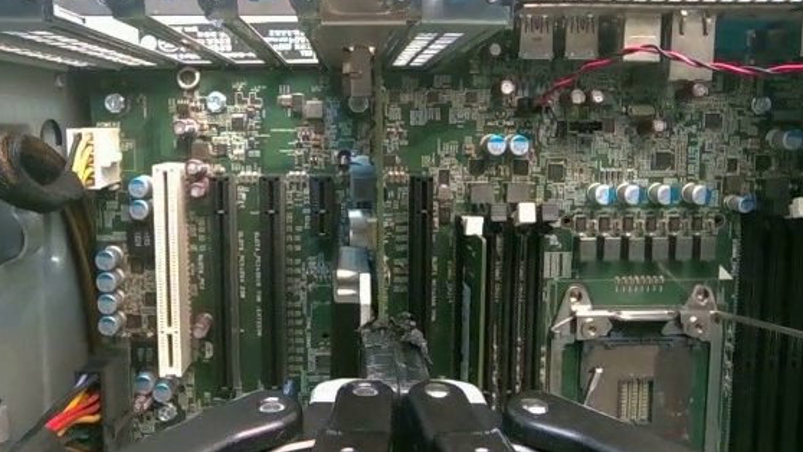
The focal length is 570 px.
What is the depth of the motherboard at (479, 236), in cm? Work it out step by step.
Physical size ≈ 27.4 cm
Edge pixels: (99, 223), (740, 245)
Size in the image = √((740 − 99)² + (245 − 223)²) = 641 px
Distance = focal length × physical size ÷ size in the image = 570 × 27.4 ÷ 641 = 24.4 cm
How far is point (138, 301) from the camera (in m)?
0.238
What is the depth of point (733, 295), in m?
0.245
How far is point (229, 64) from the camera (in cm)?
22.6
